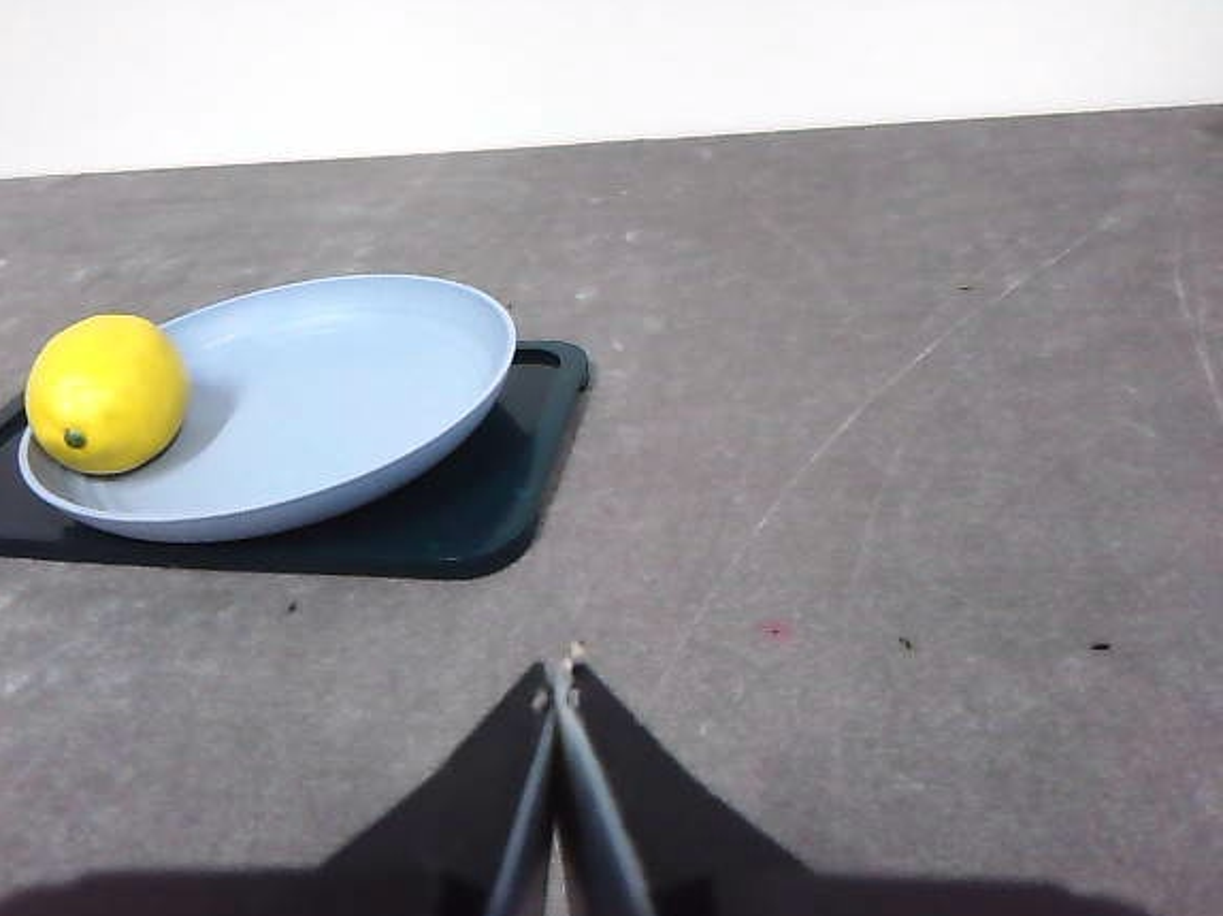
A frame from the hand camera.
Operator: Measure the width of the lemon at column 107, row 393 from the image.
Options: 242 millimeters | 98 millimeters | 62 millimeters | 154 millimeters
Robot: 62 millimeters
